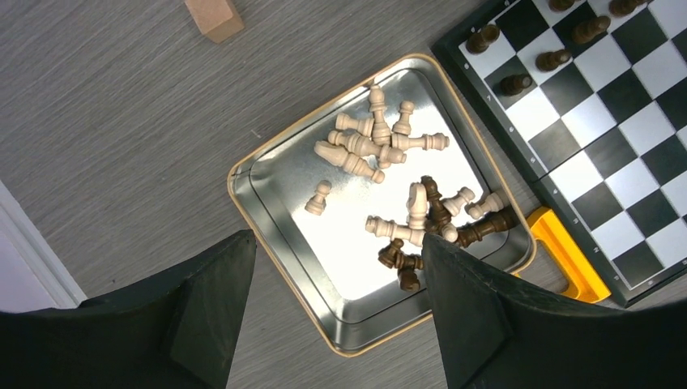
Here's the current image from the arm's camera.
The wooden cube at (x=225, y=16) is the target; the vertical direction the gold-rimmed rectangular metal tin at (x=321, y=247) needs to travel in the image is up.
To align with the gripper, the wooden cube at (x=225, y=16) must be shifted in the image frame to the right.
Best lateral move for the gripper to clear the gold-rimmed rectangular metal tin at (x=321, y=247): right.
